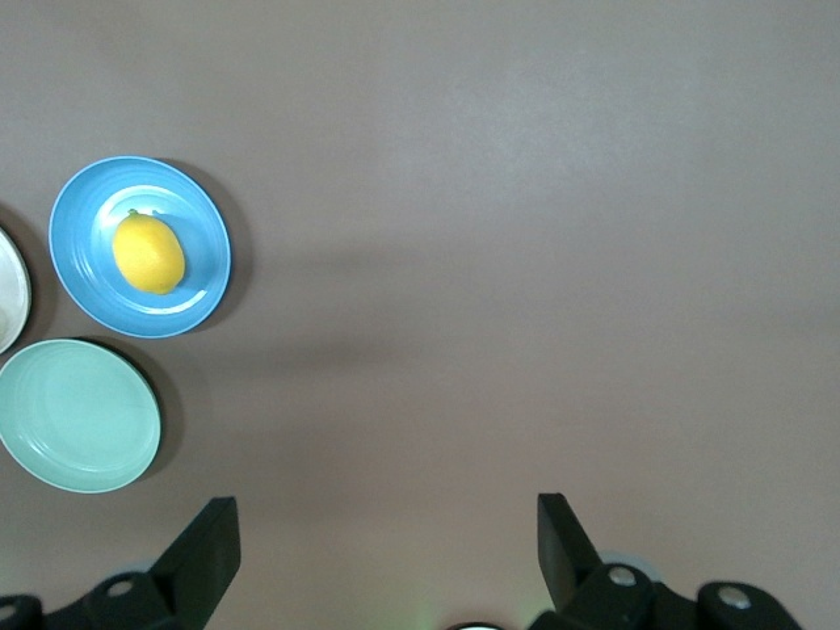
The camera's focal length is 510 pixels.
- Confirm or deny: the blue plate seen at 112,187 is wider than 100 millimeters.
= Yep
